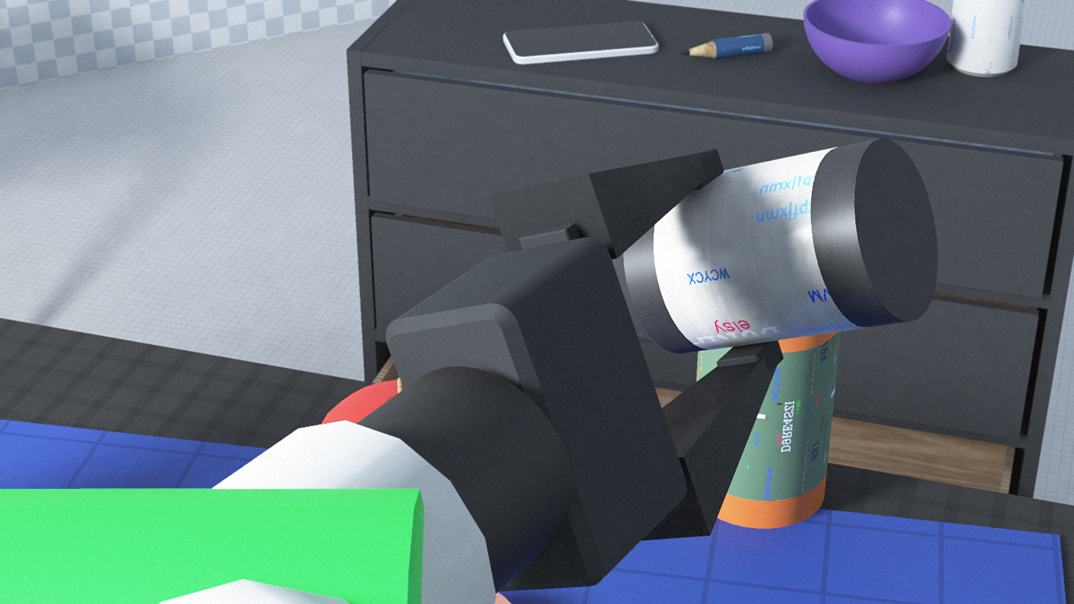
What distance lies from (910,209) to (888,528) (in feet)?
0.836

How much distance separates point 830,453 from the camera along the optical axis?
2.006 meters

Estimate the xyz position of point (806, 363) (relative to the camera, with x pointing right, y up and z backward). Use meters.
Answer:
(0.112, -0.026, -0.774)

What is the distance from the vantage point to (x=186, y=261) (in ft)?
9.138

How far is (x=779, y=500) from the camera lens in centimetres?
80.7

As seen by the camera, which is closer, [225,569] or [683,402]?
[225,569]

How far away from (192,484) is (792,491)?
10.61 inches

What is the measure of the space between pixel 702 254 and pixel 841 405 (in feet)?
4.174

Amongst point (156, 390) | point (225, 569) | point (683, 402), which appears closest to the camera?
point (225, 569)

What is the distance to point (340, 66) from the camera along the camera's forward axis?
3420 millimetres

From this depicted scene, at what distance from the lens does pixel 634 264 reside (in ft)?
2.007

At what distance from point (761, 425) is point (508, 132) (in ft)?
3.420

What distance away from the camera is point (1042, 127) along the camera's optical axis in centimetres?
166.9

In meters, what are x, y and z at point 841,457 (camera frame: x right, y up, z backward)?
(0.328, -0.167, -2.004)

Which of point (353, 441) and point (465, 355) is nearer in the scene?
point (353, 441)

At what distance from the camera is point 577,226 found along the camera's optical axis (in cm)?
53.8

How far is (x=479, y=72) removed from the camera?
179.0 centimetres
